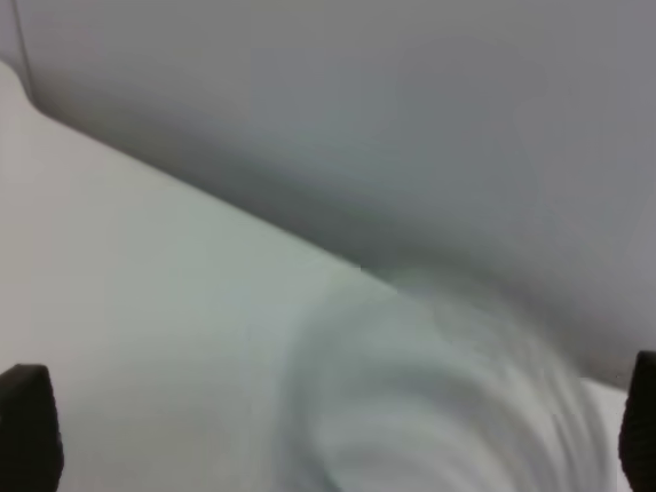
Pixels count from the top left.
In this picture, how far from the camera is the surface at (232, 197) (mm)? 422
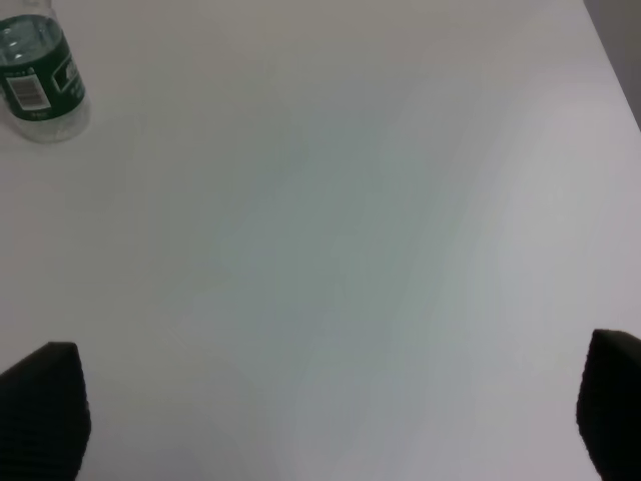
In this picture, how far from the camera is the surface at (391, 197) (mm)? 423
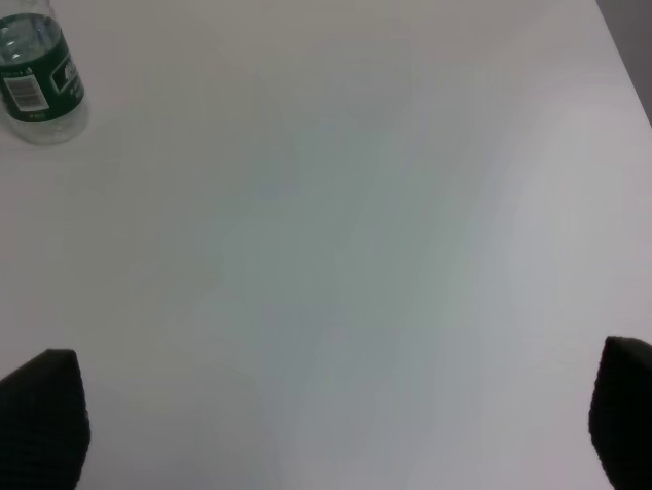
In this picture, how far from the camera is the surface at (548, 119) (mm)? 484
